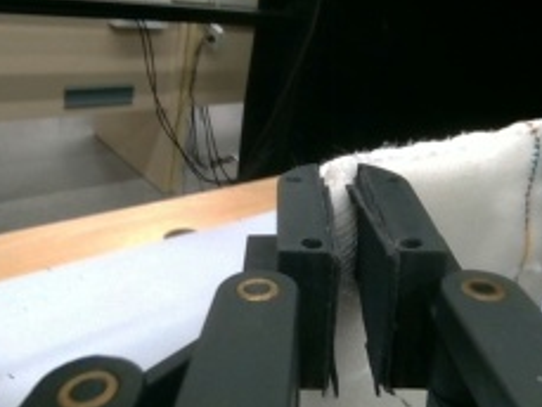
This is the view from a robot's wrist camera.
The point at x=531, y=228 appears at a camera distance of 0.17 m.
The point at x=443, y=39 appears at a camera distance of 1.34 m.
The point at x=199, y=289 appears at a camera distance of 0.45 m.
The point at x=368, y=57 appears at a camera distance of 1.53 m.
